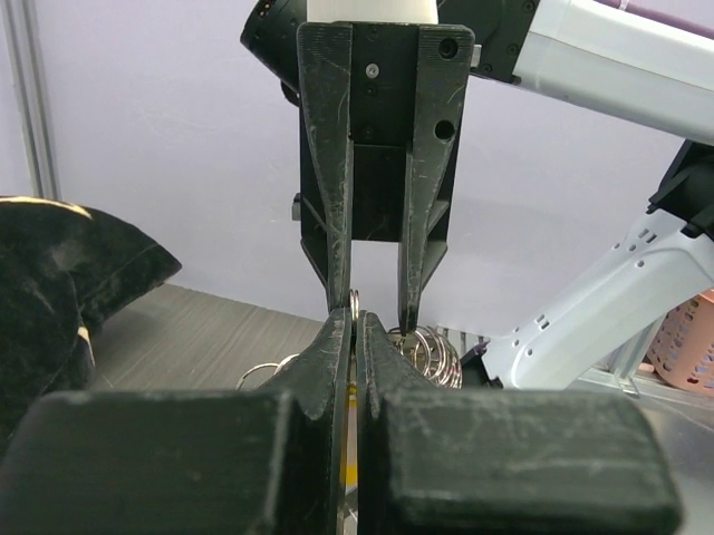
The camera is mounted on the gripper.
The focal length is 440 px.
Operator: Not the pixel distance, the real one: how far is the surface at (645,204) from the surface at (472,163)? A rough figure will do. Say it as you would aloud.
Robot: Twenty-five centimetres.
Operator: Not the pixel distance, the real one: how far is the surface at (672,450) from the surface at (344,210)? A rough figure will do. Say it as you would aloud.
Robot: Sixty-two centimetres.
Operator: Guess how far the surface at (645,204) is from the lens. A rough figure will do. Say it as you would aloud.
Robot: Sixty-one centimetres.
Operator: Which object has the greater depth, the surface at (672,450) or the surface at (606,272)?
Robot: The surface at (672,450).
Operator: So how far away from us is the surface at (687,334) in this picture? A rough figure will do. Say it as you would aloud.
Robot: Sixty-five centimetres.
Operator: Tell me the distance between the camera and the surface at (344,210). A rough figure will do. Say it as you would aloud.
Robot: Seventeen centimetres.
Operator: How far would I have to move to get from the surface at (565,152) to the surface at (687,334) in a straight line? A rough figure will do. Say it as you would aloud.
Robot: Thirty-four centimetres.
Operator: Depth estimate for the surface at (472,163), please. A rough figure will do. Say it as you would aloud.
Robot: Sixty-four centimetres.
